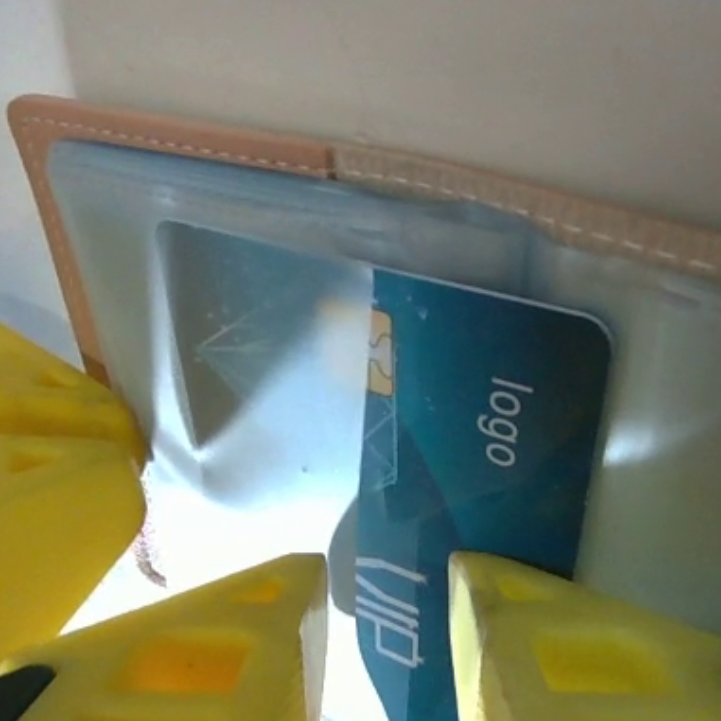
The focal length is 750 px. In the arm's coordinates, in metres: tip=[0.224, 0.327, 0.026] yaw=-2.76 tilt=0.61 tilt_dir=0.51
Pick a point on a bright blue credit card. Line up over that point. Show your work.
Bright blue credit card: pixel (509, 438)
Where the gripper would land: (412, 566)
Error right in the image ~ 0.010 m
Error up in the image ~ 0.025 m
Image right, in the arm's axes = (cos(yaw), sin(yaw)) = (cos(-2.76), sin(-2.76)) = (-0.928, -0.372)
Image up, in the arm's axes = (-sin(yaw), cos(yaw)) = (0.372, -0.928)
Move = error right * image right + error up * image up = 0.010 * (-0.928, -0.372) + 0.025 * (0.372, -0.928) = (0.000, -0.027) m
Target = tip + move = (0.224, 0.327) + (0.000, -0.027) = (0.224, 0.300) m
Distance to move = sqrt(0.000**2 + (-0.027)**2) = 0.027 m
Lined up already (within 0.02 m)? 0.027 >= 0.02, so no
